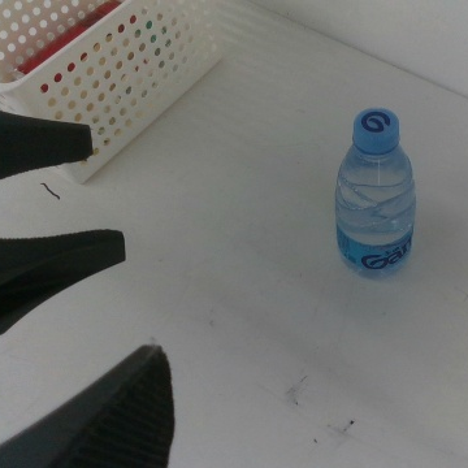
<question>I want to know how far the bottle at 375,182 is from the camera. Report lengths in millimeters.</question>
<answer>420 mm</answer>
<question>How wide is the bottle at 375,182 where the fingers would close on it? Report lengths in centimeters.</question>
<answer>5.9 cm</answer>
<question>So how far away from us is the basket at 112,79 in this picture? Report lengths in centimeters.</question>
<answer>56.6 cm</answer>
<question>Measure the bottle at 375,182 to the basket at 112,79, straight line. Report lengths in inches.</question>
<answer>11.8 in</answer>
